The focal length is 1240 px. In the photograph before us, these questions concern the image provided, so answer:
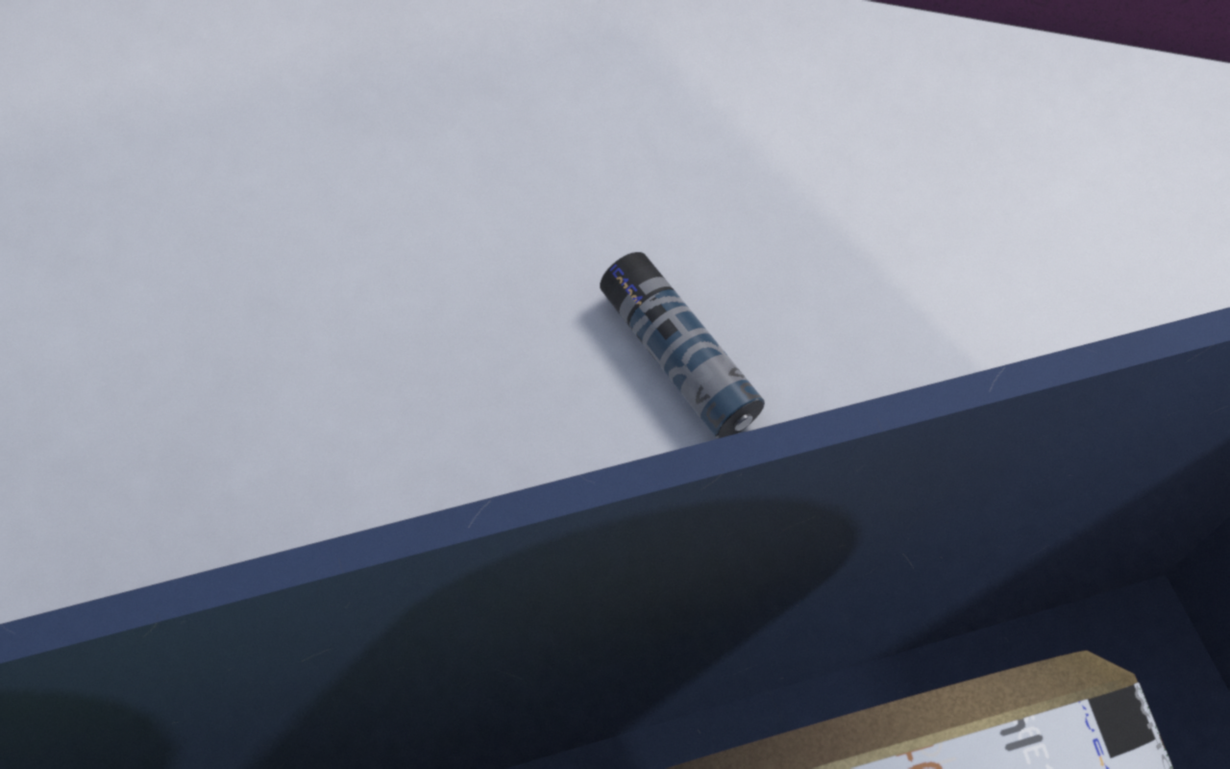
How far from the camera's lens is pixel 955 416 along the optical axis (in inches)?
6.41

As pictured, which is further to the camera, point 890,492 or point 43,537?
point 43,537

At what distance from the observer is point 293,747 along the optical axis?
20.0 centimetres

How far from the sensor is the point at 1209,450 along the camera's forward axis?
0.680ft

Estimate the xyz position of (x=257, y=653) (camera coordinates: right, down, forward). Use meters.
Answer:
(-0.047, 0.035, 0.162)

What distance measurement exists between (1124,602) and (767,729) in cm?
8.5

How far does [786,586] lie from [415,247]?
0.157 metres

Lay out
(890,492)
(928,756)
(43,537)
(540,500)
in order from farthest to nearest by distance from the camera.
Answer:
(43,537) > (890,492) > (540,500) > (928,756)

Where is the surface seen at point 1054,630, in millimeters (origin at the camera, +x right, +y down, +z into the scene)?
(95, 53, 269)

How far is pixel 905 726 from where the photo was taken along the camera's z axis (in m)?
0.123

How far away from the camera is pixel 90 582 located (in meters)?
0.274

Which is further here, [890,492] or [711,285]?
[711,285]

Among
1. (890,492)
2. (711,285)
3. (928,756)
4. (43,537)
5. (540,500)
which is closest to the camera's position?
(928,756)

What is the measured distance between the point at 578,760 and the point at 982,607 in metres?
0.088

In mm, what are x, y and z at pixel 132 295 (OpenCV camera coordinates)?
(-121, -22, 312)

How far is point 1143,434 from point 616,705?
0.350ft

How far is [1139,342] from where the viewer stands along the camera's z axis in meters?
0.168

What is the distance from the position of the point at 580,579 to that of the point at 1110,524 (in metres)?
0.110

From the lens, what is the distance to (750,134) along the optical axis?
34.2 centimetres

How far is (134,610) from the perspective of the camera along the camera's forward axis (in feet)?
0.479

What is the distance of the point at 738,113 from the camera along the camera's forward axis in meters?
0.346

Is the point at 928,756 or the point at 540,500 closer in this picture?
the point at 928,756

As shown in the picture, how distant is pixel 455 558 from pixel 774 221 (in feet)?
0.638
